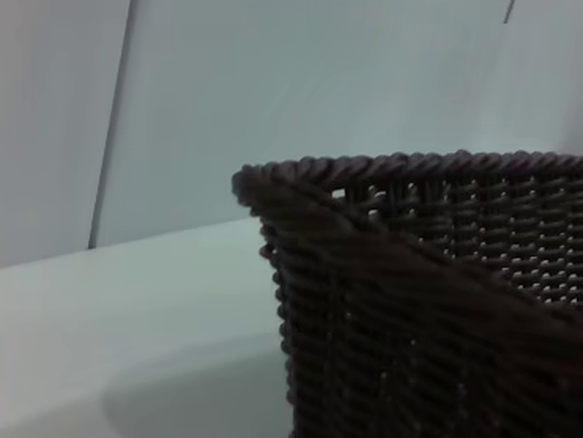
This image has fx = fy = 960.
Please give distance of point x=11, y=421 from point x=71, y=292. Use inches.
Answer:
Close to 5.7 in.
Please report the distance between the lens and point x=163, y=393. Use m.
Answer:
Maybe 0.505 m.
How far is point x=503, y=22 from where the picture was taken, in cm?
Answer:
Estimated at 87.7 cm.
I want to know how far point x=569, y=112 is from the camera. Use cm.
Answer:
It's about 105.0 cm away.
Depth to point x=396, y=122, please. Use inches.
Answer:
It's about 32.4 in away.
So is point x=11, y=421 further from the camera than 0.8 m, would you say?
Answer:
No.
